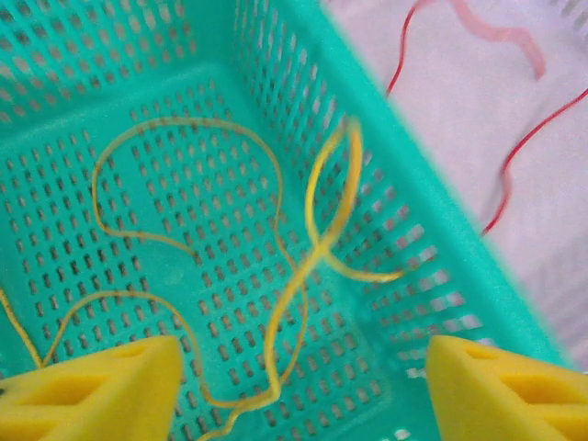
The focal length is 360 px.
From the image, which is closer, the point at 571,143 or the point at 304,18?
the point at 304,18

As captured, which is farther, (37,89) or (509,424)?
(37,89)

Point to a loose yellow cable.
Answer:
(303,266)

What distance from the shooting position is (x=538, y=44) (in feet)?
0.99

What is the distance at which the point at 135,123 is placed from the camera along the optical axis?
26.1 cm

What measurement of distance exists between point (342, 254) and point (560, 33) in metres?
0.28

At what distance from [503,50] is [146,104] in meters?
0.29

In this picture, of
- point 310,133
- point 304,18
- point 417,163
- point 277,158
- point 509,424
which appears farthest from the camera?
point 277,158

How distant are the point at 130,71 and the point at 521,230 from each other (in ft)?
0.99

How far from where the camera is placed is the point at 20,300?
0.719 ft

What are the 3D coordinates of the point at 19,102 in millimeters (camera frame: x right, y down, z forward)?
(-188, -80, 240)

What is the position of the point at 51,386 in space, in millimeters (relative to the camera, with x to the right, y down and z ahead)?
(-48, 32, 69)

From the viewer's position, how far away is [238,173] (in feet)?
0.83

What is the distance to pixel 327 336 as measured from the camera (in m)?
0.22

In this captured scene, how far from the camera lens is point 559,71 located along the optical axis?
0.29 meters

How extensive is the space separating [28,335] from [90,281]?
4.4 cm

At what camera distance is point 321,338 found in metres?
0.22

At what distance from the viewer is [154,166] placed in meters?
0.25
